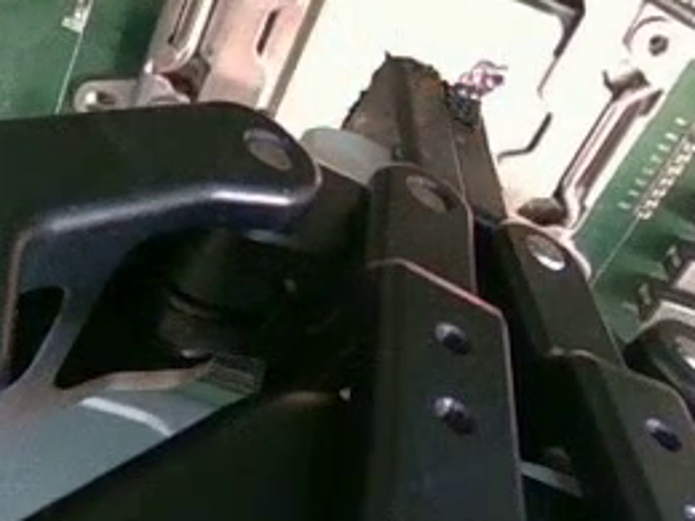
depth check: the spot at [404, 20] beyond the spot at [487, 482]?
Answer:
yes
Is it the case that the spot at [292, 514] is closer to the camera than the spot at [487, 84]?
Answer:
yes
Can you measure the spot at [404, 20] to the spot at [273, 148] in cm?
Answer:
6.2 cm
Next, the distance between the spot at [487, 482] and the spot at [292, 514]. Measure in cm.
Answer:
1.5 cm
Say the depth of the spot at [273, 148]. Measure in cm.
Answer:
11.6 cm
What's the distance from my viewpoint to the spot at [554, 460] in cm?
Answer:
9.9 cm
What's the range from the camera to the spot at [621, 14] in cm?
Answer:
16.9 cm
